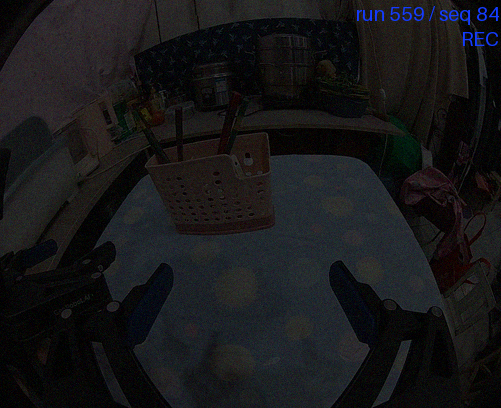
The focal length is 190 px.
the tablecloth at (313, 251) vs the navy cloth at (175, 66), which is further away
the navy cloth
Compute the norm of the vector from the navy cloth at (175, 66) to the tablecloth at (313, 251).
1322 mm
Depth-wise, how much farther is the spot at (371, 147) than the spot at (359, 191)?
449 mm
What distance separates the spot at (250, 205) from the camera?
300 mm
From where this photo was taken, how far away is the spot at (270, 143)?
782 mm
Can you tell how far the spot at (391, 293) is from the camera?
208 mm
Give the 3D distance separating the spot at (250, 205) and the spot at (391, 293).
256 mm
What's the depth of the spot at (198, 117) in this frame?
829 mm
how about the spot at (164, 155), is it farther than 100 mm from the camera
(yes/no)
yes
